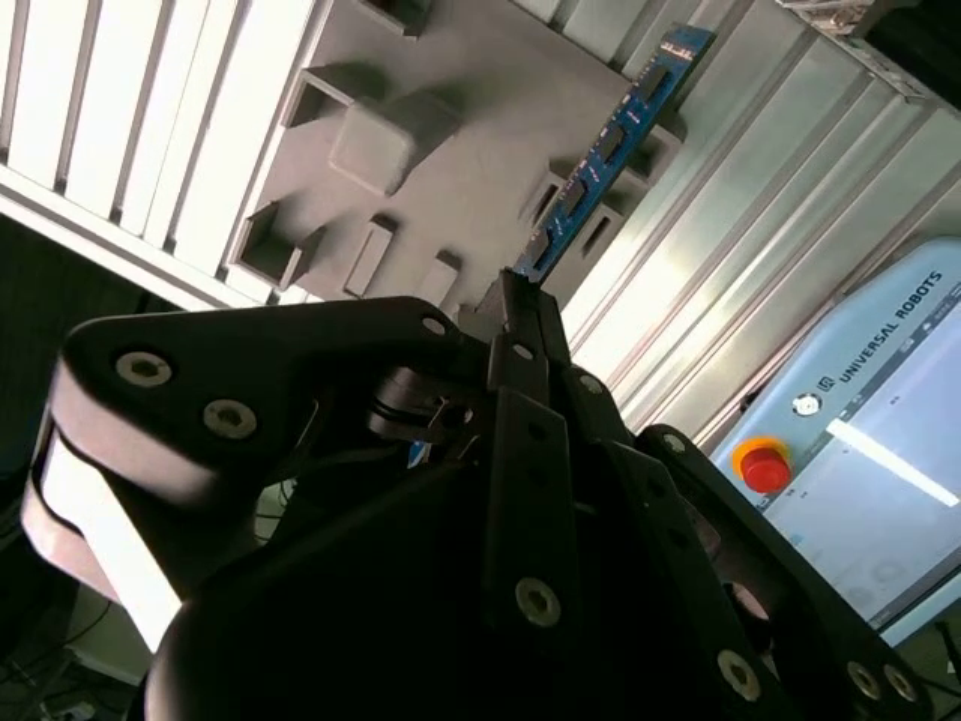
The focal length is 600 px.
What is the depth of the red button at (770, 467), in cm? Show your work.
True size ≈ 2.8 cm
Edges: (745, 481), (785, 460)
Size in the image = √((785 − 745)² + (481 − 460)²) = 45 px
Distance = focal length × true size / size in the image = 600 × 2.8 / 45 = 37.3 cm
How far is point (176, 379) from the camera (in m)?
0.074
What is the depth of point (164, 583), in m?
0.064
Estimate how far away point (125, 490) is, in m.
0.070
